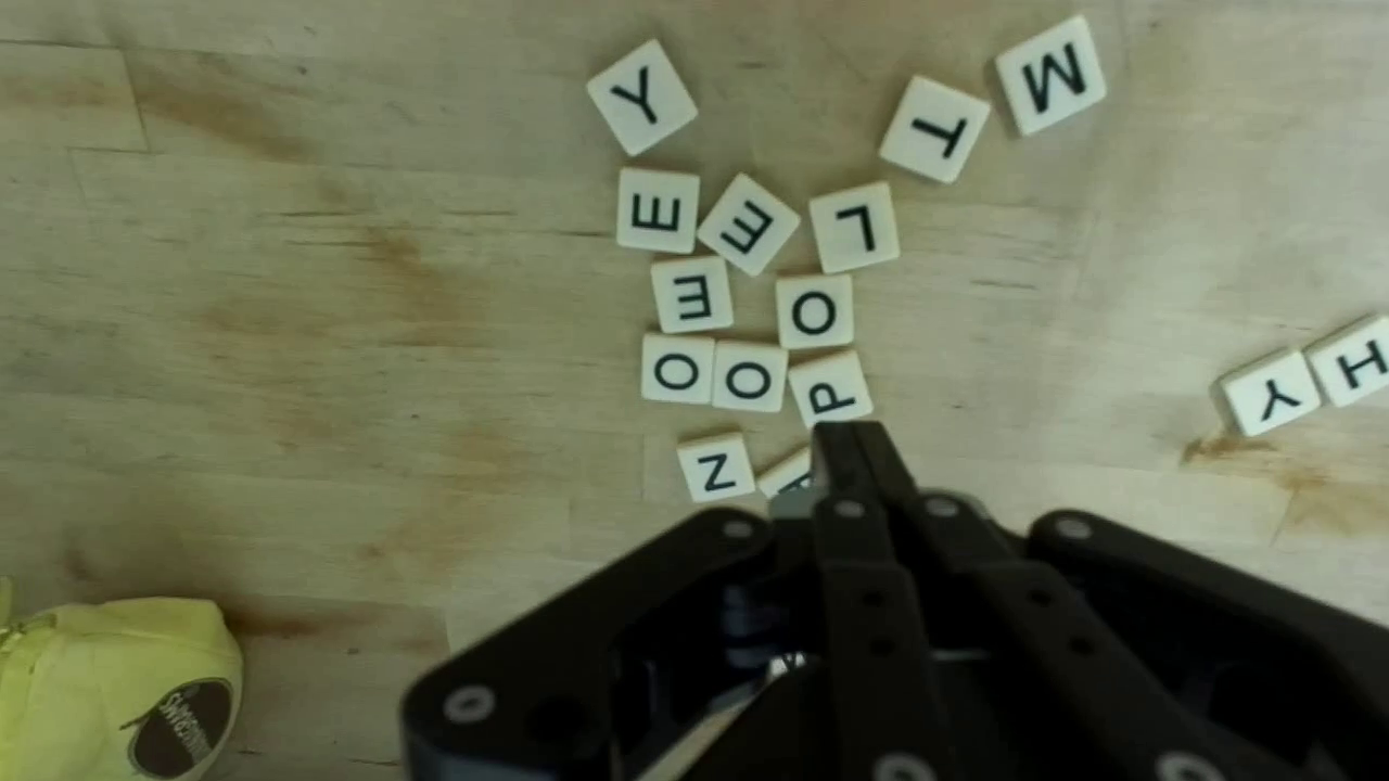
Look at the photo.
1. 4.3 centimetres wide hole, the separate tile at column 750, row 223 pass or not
yep
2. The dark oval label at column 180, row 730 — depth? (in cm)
24.0 centimetres
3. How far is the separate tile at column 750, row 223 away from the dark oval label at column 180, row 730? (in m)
0.226 metres
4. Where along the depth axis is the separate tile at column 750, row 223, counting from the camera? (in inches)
7.4 inches
